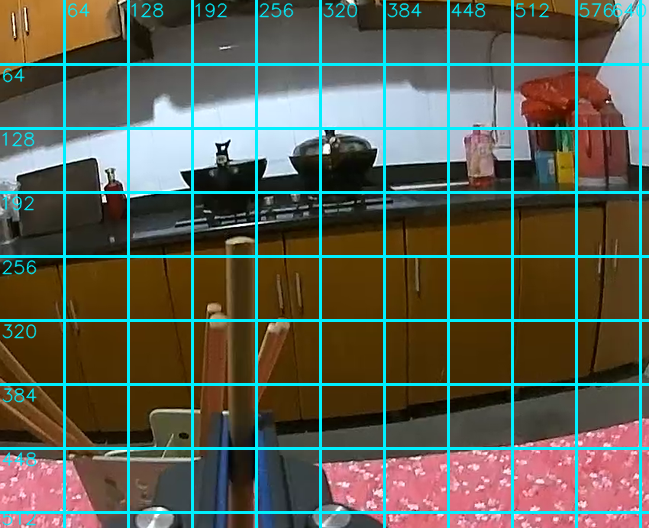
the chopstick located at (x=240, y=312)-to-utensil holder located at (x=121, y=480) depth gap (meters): 0.19
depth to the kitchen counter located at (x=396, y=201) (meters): 1.58
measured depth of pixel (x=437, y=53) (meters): 1.90
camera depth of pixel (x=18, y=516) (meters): 0.38
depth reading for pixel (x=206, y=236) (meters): 1.41
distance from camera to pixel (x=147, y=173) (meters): 1.90
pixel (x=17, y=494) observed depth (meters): 0.41
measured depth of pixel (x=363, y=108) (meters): 1.92
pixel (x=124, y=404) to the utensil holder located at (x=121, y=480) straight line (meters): 1.38
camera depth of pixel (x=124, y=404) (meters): 1.51
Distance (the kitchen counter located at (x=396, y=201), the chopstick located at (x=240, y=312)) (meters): 1.52
